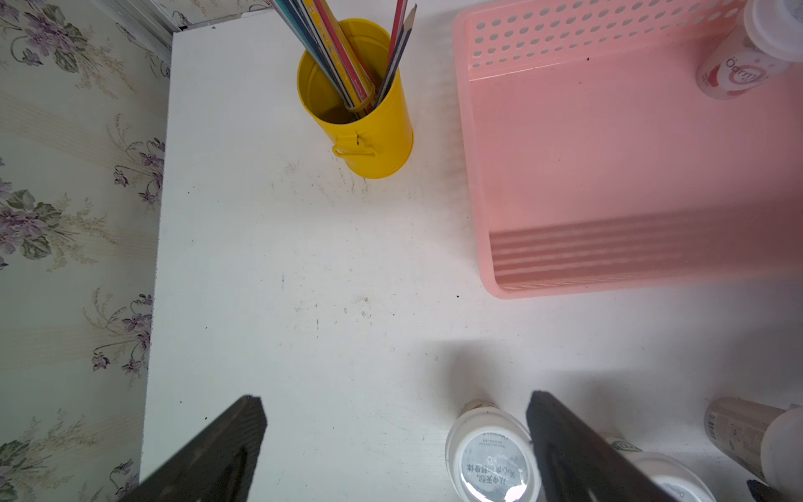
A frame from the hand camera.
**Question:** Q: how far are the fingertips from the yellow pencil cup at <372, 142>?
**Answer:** ~218 millimeters

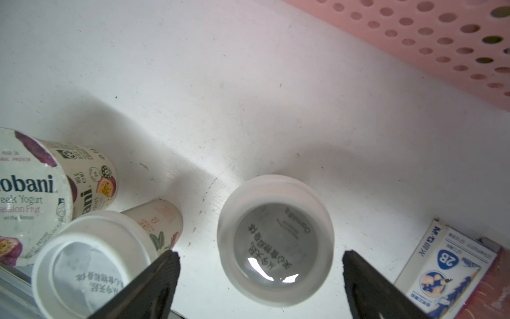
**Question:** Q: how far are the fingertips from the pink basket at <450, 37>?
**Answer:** ~178 millimeters

